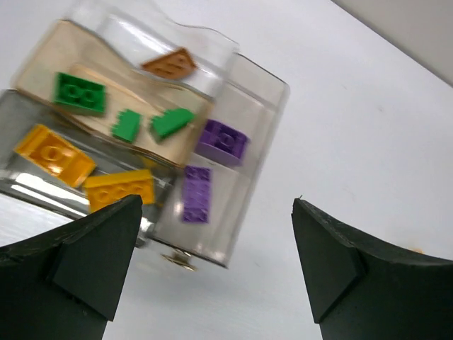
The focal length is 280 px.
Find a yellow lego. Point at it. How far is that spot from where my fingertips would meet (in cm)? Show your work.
Where the fingertips would meet: at (215, 203), depth ≈ 14.9 cm
Yellow lego: at (41, 146), depth ≈ 24.9 cm
Ahead = object depth - fingertip depth = 24.9 - 14.9 = 10.0 cm
Right of the fingertips ≈ -16.1 cm
Down from the fingertips ≈ -4.0 cm
Distance = sqrt(ahead^2 + right^2 + down^2) = sqrt(10.0^2 + (-16.1)^2 + (-4.0)^2) = 19.4 cm
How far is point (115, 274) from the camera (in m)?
0.12
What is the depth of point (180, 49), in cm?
34.2
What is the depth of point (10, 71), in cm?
28.6
